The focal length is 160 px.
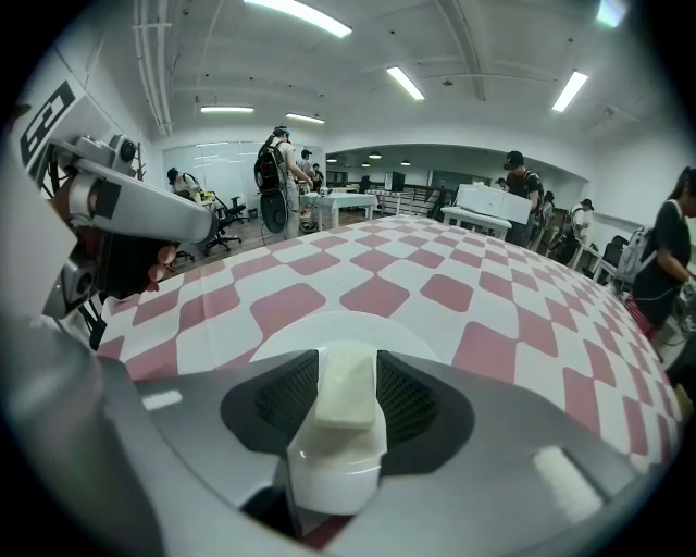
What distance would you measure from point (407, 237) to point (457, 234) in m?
0.22

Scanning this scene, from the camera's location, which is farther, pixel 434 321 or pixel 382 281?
pixel 382 281

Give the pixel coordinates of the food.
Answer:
(346,384)

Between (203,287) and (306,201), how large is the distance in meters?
1.90

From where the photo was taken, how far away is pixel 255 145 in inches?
146.14

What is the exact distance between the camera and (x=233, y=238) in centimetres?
260.0

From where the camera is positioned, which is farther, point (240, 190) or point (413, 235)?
point (240, 190)

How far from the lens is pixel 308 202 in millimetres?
1858

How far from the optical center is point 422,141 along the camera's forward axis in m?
3.28

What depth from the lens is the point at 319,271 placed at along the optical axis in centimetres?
26.1

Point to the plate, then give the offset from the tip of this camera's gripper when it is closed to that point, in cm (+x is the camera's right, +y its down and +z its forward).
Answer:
(327,327), offset (-1.2, -0.1, 4.5)

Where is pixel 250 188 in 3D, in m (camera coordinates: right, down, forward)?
(-2.926, -2.541, 4.217)

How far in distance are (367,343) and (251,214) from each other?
5.62m

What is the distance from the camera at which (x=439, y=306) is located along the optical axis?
0.619ft

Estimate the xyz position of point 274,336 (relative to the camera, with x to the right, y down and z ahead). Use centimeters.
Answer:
(-6.6, 5.7, 13.6)

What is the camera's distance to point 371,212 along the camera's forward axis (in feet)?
7.06

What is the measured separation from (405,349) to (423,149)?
633.1cm

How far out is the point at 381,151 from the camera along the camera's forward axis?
16.361 feet

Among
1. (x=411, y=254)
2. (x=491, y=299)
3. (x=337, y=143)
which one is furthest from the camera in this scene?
(x=337, y=143)
